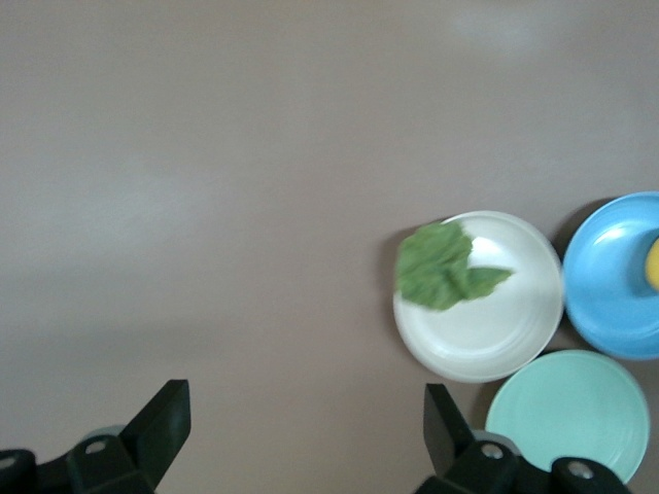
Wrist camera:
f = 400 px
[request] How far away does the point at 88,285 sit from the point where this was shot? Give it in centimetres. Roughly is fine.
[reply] 47cm
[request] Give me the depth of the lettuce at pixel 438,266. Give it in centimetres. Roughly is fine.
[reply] 46cm
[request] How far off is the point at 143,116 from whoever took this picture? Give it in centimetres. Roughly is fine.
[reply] 46cm
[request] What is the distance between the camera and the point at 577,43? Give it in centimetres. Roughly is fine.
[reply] 48cm
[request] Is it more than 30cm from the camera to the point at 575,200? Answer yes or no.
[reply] yes
